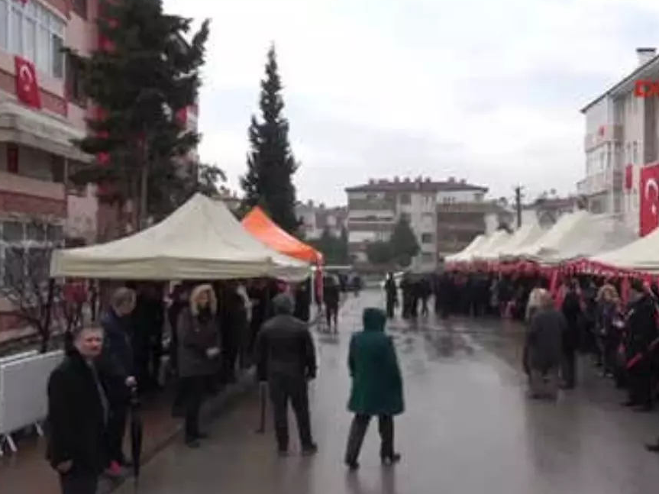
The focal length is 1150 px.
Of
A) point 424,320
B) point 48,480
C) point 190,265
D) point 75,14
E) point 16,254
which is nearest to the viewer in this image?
point 48,480

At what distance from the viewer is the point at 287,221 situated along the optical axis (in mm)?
66204

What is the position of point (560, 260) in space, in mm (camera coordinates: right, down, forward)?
(6064, 362, 30163)

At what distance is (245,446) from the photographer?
13628mm

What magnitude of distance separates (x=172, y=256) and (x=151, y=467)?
4.51m

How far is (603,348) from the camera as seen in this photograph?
21382 mm

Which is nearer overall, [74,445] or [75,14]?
[74,445]

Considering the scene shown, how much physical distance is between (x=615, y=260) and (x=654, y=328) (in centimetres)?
352

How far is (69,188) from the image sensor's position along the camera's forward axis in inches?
1355

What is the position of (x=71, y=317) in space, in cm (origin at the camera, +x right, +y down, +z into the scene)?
(-427, 116, 1932)

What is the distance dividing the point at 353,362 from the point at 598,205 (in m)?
62.5

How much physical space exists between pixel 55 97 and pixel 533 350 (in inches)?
735

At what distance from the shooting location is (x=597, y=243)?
30.8m

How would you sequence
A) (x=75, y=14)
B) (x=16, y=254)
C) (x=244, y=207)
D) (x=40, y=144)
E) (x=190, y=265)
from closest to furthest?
(x=190, y=265), (x=16, y=254), (x=40, y=144), (x=75, y=14), (x=244, y=207)

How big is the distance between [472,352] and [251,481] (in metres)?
17.6

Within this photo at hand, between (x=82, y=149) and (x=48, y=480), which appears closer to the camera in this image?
(x=48, y=480)

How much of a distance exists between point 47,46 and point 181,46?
7.29 metres

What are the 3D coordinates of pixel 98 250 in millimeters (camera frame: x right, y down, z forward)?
(-3257, 54, 16404)

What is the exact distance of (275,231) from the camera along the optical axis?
1134 inches

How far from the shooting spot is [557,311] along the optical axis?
17768mm

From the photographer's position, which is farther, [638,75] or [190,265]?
[638,75]

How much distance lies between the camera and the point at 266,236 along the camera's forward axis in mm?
28158

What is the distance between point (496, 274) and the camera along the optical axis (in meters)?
46.5
